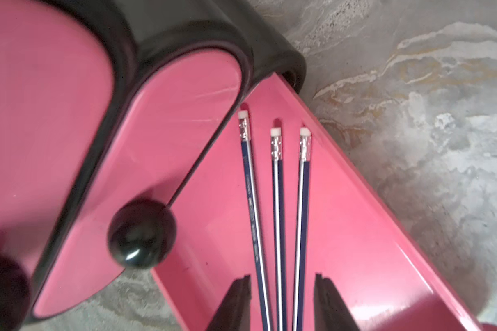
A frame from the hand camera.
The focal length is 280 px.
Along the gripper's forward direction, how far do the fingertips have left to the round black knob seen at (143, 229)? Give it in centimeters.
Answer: Approx. 3.2 cm.
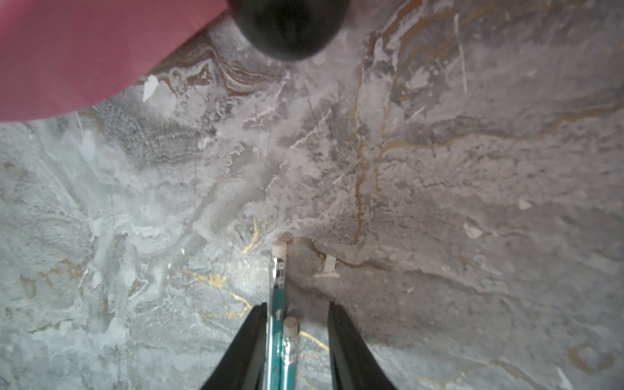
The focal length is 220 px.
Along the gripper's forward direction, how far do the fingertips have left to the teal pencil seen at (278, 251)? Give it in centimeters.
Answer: Approx. 1.7 cm.
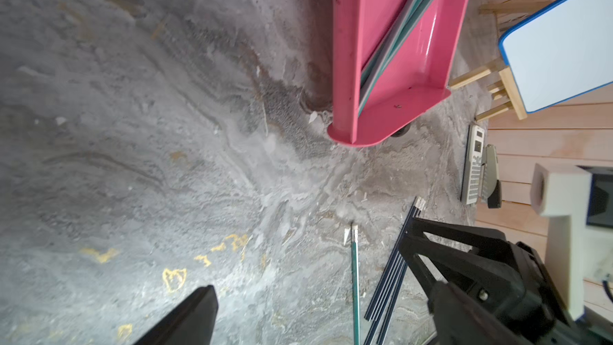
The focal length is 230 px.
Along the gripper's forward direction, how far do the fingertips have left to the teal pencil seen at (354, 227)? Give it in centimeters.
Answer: Approx. 14.2 cm.
